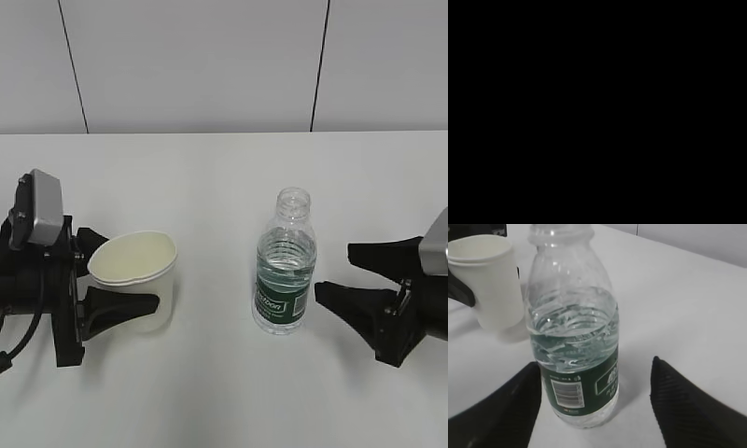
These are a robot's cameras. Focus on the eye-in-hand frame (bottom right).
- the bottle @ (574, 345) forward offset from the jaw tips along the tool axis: 1 inch
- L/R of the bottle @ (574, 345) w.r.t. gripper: left
